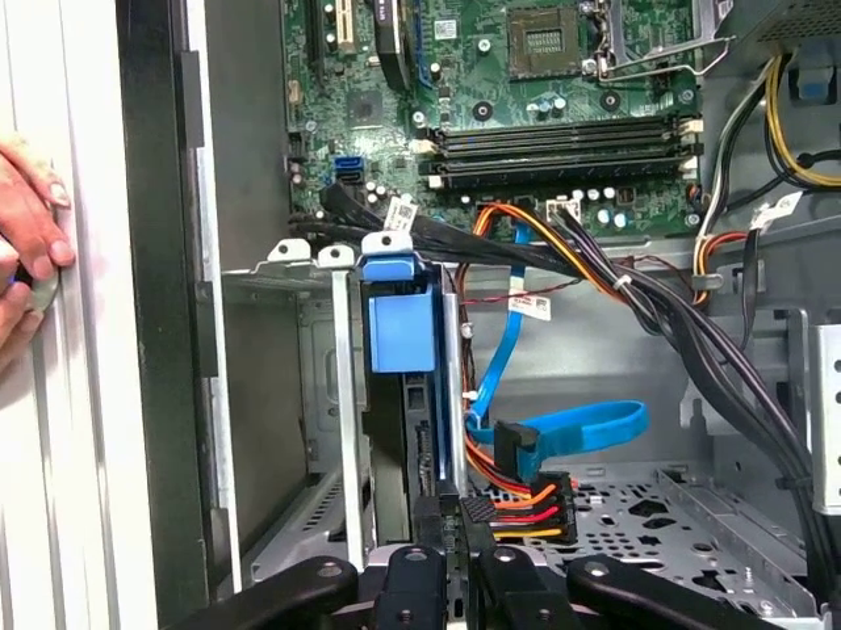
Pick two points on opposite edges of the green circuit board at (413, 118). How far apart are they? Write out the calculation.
True size ~ 20.2 cm
Edges: (289, 118), (626, 118)
Size in the image = 626 - 289 = 337 px
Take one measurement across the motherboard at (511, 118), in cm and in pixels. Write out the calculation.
True size ~ 24.0 cm
Edges: (289, 118), (698, 118)
Size in the image = 698 - 289 = 409 px
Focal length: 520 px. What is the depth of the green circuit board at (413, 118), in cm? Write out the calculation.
Distance from the camera = focal length * true size / size in the image = 520 * 20.2 / 337 = 31.2 cm
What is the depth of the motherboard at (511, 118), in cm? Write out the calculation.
Distance from the camera = focal length * true size / size in the image = 520 * 24.0 / 409 = 30.5 cm
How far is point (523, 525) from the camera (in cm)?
16.9
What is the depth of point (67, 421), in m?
0.36
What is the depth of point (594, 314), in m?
0.33
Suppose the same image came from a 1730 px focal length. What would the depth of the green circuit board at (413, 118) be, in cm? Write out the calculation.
Distance from the camera = focal length * true size / size in the image = 1730 * 20.2 / 337 = 103.7 cm
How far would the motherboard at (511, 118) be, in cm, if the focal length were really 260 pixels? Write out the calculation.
Distance from the camera = focal length * true size / size in the image = 260 * 24.0 / 409 = 15.3 cm
